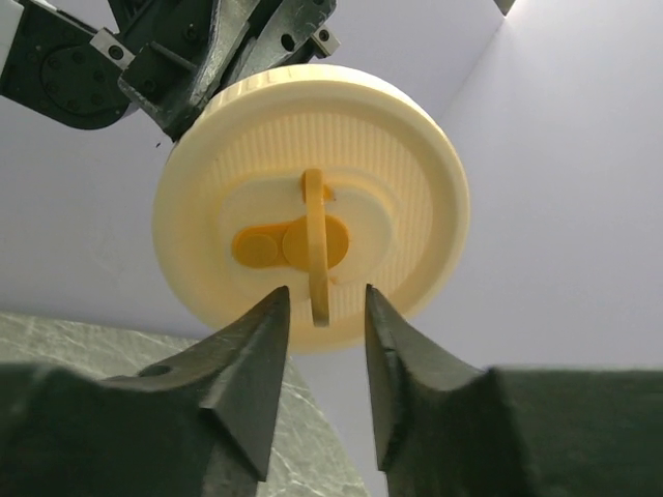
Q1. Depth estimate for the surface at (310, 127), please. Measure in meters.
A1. Roughly 0.127 meters.

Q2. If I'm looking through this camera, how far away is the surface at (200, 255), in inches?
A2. It's roughly 5.6 inches from the lens.

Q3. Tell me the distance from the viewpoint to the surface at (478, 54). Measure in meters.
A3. It's 0.854 meters away.

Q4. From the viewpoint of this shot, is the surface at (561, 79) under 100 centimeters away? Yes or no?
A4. Yes

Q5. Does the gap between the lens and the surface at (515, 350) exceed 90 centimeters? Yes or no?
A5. No

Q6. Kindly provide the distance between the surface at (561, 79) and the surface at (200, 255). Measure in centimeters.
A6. 76.1 centimeters

